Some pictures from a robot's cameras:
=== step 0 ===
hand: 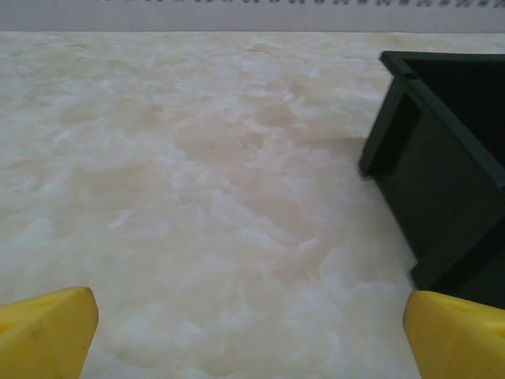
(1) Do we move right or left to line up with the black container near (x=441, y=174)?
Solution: Right
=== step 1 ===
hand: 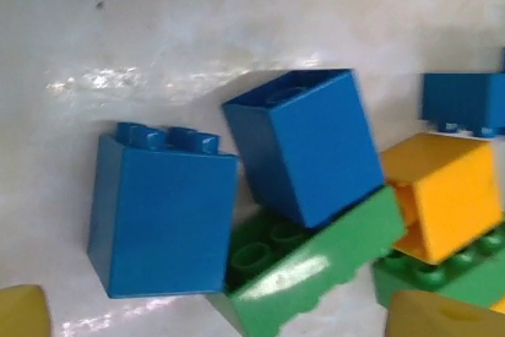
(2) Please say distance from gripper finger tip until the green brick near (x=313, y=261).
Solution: 59 mm
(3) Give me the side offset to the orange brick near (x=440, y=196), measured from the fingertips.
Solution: Right by 76 mm
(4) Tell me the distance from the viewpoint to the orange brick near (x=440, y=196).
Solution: 164 mm
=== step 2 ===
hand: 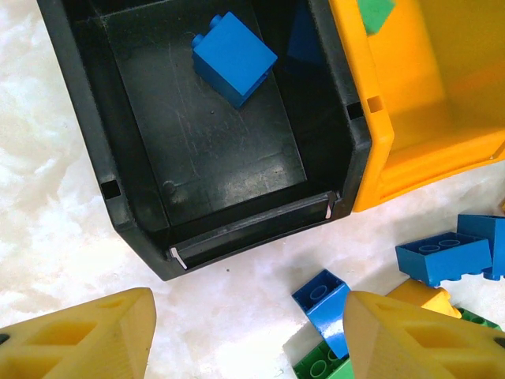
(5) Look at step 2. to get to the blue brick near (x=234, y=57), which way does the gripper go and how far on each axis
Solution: Left by 9 mm / up by 64 mm / forward by 124 mm
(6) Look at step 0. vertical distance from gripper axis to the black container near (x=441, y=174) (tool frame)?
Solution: Up by 11 mm
